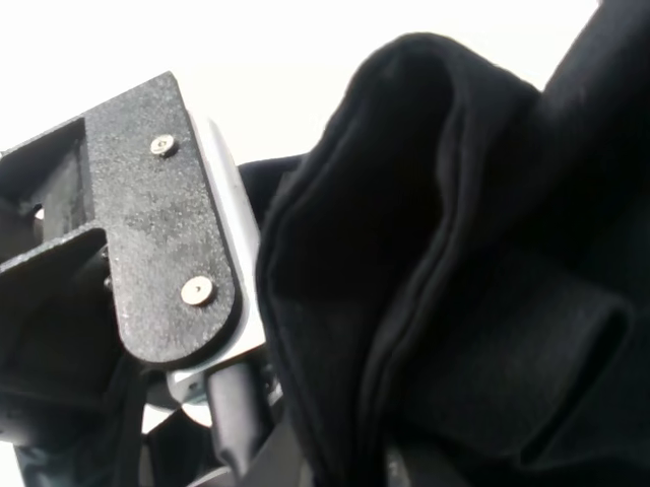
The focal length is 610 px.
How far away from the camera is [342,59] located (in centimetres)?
33.8

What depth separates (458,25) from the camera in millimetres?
326

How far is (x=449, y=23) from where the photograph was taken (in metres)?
0.328

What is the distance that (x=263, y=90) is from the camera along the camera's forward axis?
1.137 feet

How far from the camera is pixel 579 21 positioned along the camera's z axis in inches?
12.32

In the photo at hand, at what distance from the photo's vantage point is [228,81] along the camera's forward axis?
355 mm

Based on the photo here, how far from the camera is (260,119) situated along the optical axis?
34.2 cm
